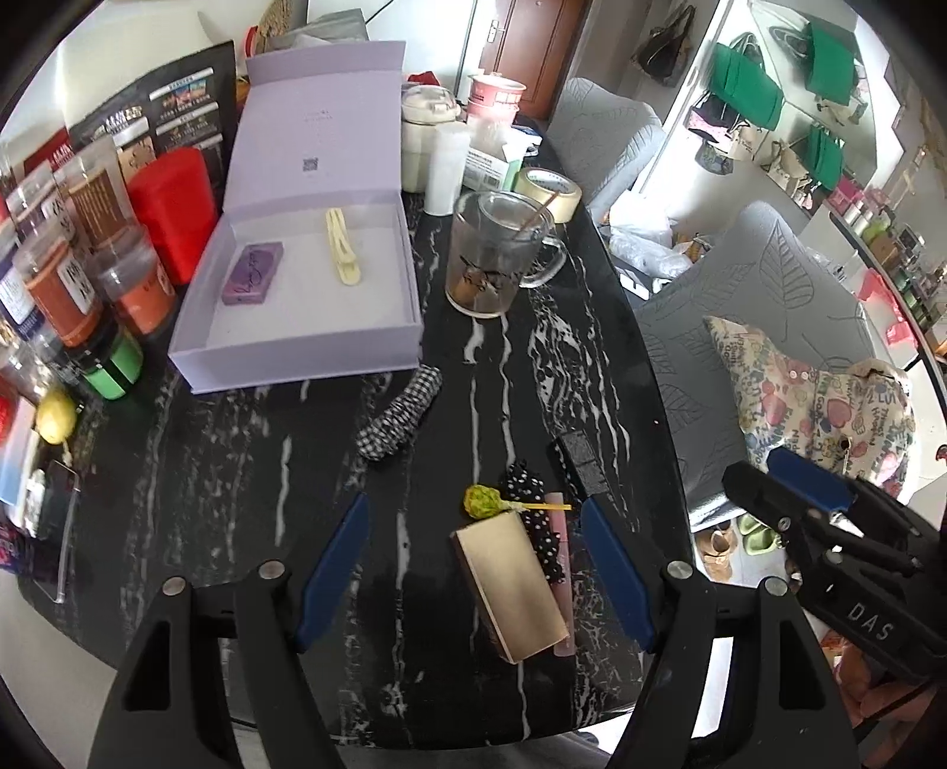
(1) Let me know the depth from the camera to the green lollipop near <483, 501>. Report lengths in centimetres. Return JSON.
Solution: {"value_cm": 25.4}
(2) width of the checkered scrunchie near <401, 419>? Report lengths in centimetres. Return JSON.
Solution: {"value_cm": 2.8}
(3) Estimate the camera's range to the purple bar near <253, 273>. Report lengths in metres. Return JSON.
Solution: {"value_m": 0.327}
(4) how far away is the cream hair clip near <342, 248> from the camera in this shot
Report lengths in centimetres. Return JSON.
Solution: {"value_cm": 36.1}
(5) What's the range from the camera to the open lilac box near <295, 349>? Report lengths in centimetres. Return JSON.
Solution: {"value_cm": 26.4}
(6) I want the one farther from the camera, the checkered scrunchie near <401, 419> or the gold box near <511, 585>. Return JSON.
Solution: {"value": "checkered scrunchie"}
